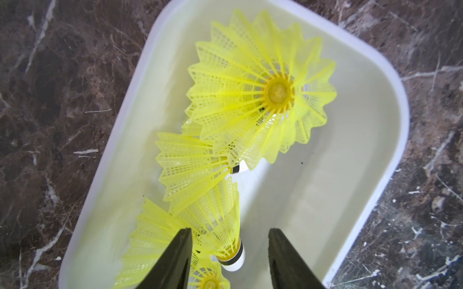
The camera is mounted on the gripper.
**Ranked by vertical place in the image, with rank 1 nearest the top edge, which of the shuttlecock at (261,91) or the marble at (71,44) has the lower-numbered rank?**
The marble

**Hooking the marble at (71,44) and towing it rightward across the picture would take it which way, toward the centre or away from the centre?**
Toward the centre

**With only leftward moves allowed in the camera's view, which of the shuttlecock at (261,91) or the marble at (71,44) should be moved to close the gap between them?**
The shuttlecock

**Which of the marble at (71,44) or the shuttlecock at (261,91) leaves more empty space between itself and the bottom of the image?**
The marble

